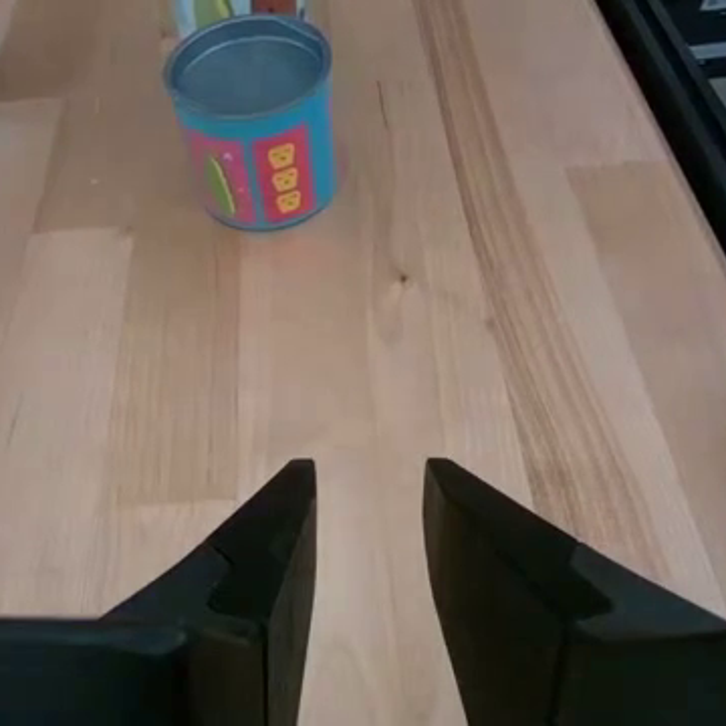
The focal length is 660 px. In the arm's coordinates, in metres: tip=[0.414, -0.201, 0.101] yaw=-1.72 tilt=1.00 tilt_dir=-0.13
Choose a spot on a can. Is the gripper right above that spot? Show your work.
Can: pixel (249, 69)
Where the gripper would land: (357, 645)
Gap right in the image ≈ -0.032 m
Gap up in the image ≈ 0.192 m
Image right, in the arm's axes = (cos(yaw), sin(yaw)) = (cos(-1.72), sin(-1.72)) = (-0.149, -0.989)
Image up, in the arm's axes = (-sin(yaw), cos(yaw)) = (0.989, -0.149)
Move = gap right × image right + gap up × image up = -0.032 × (-0.149, -0.989) + 0.192 × (0.989, -0.149) = (0.195, 0.003) m
Target = tip + move = (0.414, -0.201) + (0.195, 0.003) = (0.609, -0.198) m
Distance to move = √(0.195² + 0.003²) = 0.195 m
Lined up (within 0.02 m)? 0.195 ≥ 0.02, so no
